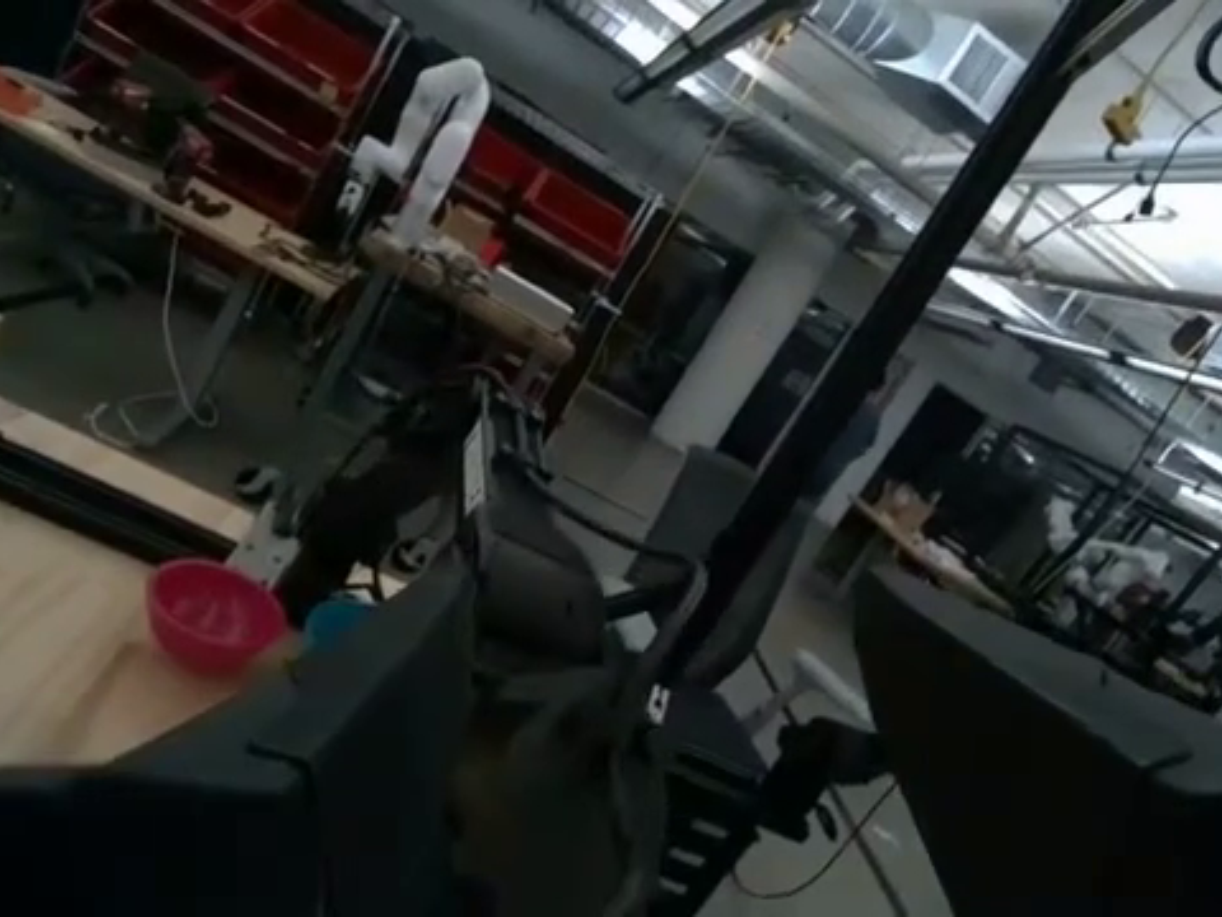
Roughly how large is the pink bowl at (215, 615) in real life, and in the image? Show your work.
Actual size: about 10.8 cm
Edges: (146, 593), (272, 648)
Size in pixels = sqrt((272 - 146)^2 + (648 - 593)^2) = 137 px
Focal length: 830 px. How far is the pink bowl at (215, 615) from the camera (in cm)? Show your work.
Depth = focal length * actual size / size in pixels = 830 * 10.8 / 137 = 65.4 cm
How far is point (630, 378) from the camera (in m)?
5.520
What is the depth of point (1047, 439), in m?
4.889
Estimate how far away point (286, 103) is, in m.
4.040
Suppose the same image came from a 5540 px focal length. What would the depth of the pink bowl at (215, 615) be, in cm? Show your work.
Depth = focal length * actual size / size in pixels = 5540 * 10.8 / 137 = 436.7 cm
